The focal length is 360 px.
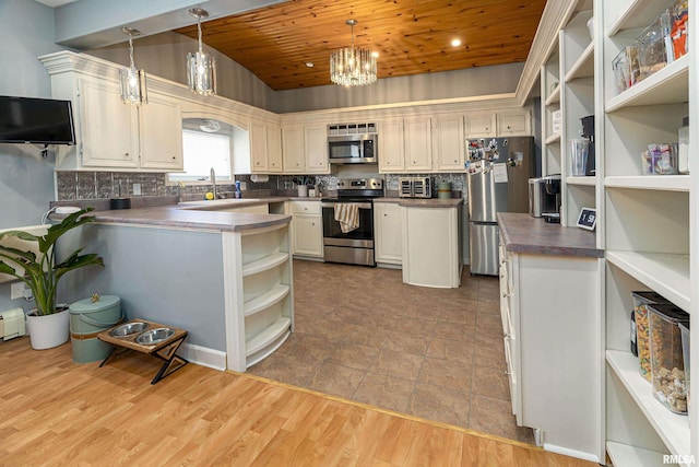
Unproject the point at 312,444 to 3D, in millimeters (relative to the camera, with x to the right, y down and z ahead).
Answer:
(-169, 971, 1680)

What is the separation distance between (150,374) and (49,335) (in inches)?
42.4

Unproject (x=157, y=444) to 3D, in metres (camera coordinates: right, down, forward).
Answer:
(-0.89, 0.98, 1.70)

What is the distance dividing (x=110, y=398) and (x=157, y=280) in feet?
2.67

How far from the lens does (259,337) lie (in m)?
2.56

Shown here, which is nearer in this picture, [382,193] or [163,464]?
[163,464]

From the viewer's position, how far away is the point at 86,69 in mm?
3078

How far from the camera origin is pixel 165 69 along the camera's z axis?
4203 mm

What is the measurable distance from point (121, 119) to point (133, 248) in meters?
1.42

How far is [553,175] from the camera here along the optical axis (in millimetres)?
2504

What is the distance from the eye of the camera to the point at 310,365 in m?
2.41

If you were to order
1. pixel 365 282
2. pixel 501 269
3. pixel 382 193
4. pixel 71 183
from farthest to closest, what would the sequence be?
pixel 382 193 > pixel 365 282 > pixel 71 183 > pixel 501 269

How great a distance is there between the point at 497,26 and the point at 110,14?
147 inches

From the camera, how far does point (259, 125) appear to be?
5.39 metres

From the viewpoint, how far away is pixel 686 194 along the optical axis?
1386 mm

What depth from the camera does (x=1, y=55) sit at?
2855 millimetres

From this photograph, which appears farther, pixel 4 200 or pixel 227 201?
pixel 227 201

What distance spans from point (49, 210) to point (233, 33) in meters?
2.91

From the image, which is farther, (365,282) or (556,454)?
(365,282)

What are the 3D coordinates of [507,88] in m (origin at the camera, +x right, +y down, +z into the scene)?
(2.11, -1.94, 4.88)

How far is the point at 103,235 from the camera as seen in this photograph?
115 inches

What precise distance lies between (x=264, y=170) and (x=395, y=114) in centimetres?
211

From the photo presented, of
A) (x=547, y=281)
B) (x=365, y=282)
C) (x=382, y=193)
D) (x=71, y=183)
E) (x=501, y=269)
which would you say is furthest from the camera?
(x=382, y=193)
